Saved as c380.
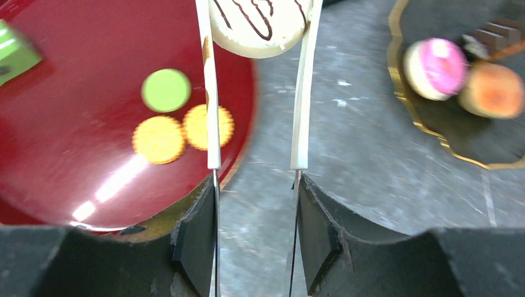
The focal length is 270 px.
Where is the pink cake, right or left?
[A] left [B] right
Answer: [B] right
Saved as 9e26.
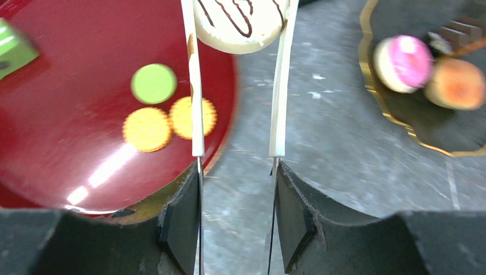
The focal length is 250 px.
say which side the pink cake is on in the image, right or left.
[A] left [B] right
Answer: [B] right
